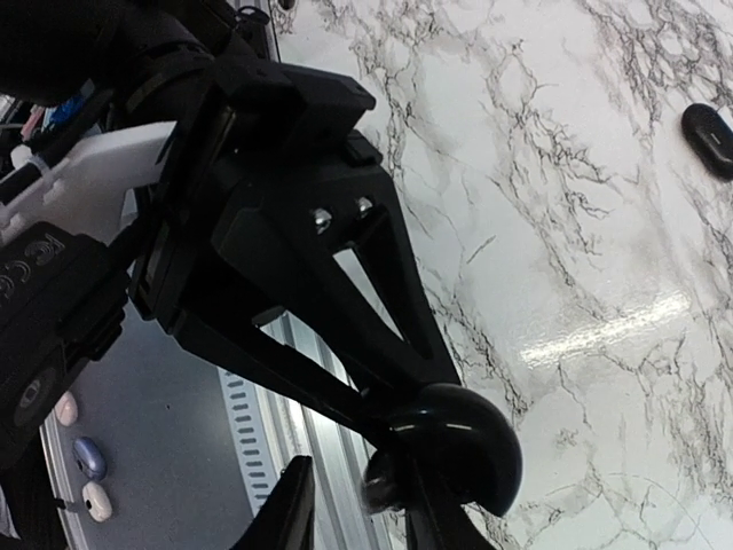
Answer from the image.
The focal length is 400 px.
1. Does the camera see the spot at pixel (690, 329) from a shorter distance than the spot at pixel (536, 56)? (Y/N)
Y
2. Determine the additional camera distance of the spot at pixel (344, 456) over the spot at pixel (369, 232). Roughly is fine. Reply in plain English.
Just about 16 cm.
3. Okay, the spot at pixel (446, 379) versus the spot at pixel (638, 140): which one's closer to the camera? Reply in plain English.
It's the spot at pixel (446, 379).
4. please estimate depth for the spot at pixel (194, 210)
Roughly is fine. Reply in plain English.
9 cm or so.
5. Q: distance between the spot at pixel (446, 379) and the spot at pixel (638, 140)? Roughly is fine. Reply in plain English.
Approximately 27 cm.
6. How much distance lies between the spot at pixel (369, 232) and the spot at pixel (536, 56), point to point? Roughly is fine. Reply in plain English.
Estimated: 27 cm.
